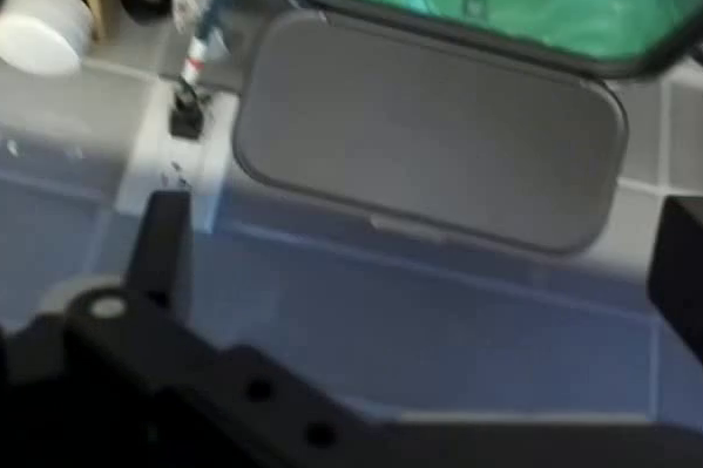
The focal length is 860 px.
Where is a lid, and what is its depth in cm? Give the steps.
Pixel: (425, 131)
Opposite edges: (247, 86), (615, 180)
Size in the image = √((615 - 247)² + (180 - 86)²) = 380 px
Physical size ≈ 22.9 cm
Distance from the camera = focal length · physical size / size in the image = 860 · 22.9 / 380 = 51.8 cm
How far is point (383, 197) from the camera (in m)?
0.497
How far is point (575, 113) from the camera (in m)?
0.528
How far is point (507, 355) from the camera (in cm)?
59.0
